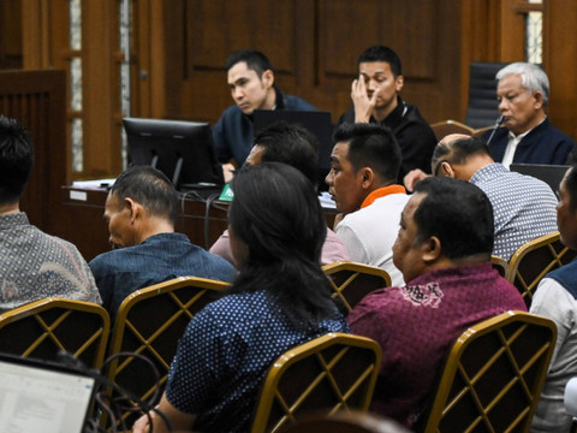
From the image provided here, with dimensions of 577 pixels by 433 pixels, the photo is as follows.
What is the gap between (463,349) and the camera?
165 inches

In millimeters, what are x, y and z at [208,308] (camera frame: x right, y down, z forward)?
(-133, 153, 3886)

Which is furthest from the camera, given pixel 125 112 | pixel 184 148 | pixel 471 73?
pixel 125 112

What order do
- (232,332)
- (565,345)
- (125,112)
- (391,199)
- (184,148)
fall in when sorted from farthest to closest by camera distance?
(125,112) > (184,148) > (391,199) > (565,345) > (232,332)

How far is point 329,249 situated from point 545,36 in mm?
5989

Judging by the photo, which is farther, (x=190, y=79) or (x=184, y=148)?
(x=190, y=79)

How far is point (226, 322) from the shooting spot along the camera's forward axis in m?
3.86

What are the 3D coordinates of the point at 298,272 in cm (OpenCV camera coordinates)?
(2, 9, 395)

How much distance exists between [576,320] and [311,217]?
1006 millimetres

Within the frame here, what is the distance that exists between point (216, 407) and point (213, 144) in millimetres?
6386

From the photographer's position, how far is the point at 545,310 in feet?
16.0

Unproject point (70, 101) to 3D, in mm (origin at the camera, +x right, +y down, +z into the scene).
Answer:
(-1476, -777, 15822)

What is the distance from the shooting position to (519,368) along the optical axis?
4517mm

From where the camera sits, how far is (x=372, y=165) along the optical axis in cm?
739

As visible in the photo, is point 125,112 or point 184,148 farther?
point 125,112

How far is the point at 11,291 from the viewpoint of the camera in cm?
478

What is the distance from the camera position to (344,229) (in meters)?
6.50

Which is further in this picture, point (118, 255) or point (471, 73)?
point (471, 73)

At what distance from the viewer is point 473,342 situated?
169 inches

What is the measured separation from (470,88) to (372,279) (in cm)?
682

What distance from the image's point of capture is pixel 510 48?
12.3m

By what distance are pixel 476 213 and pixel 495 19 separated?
8.28 m

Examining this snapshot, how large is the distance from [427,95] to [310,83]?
109cm
